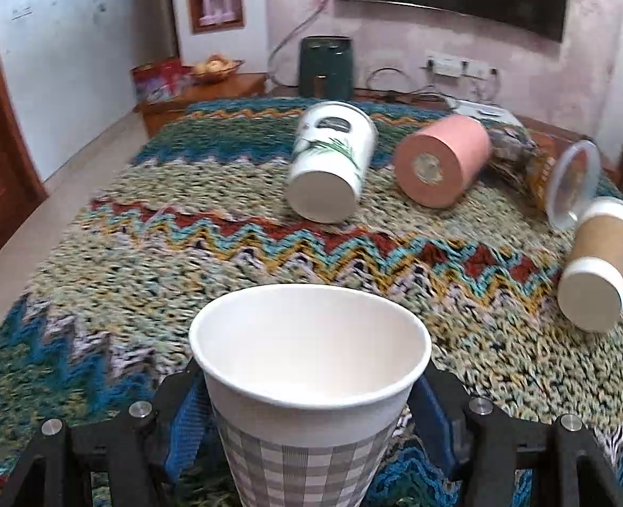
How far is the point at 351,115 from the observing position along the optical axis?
0.749 ft

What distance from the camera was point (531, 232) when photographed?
220mm

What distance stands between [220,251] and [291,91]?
1.452 meters

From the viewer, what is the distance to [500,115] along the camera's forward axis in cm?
116.5

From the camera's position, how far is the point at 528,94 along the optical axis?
1.235m

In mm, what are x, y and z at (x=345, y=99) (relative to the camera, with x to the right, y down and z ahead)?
(138, -629, 1240)

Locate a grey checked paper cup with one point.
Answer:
[307, 414]

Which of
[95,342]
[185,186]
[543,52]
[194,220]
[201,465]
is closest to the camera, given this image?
[201,465]

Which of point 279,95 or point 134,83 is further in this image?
point 279,95

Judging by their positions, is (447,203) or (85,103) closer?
(447,203)

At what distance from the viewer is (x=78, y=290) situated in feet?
0.627

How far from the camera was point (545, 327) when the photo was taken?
159mm

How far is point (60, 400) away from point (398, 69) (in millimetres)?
1631

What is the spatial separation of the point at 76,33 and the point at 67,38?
0.273 feet

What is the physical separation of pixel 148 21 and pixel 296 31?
1773mm

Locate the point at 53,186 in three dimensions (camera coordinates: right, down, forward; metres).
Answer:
(-1.686, -0.439, 1.640)

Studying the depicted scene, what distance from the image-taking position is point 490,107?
123.1 centimetres

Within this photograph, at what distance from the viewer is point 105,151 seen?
1.973 metres
